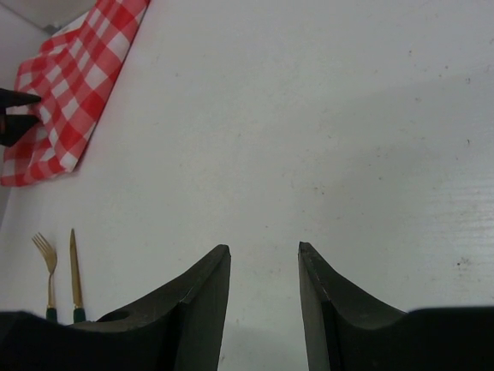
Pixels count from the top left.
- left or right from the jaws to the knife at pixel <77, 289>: left
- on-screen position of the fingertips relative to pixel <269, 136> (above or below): below
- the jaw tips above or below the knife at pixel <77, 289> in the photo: above
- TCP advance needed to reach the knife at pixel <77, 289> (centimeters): 11.0
